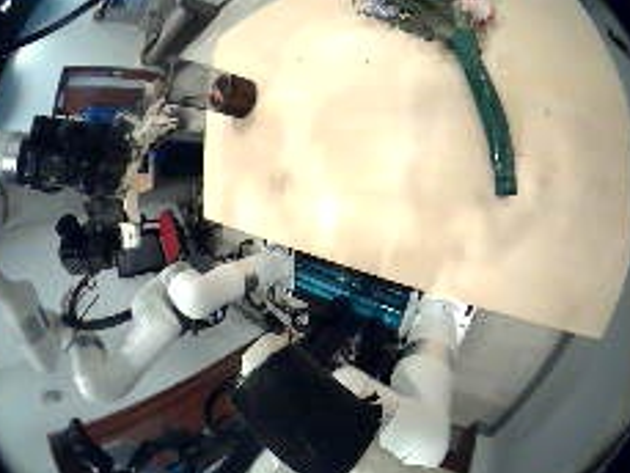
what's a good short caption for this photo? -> robot arms beside a light tabletop
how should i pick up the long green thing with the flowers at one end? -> grip it gently around the green wrapped part and keep clear of the flowers.
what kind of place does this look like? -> a cluttered robotics workspace
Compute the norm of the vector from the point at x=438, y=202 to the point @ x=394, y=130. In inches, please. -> 5.8 inches
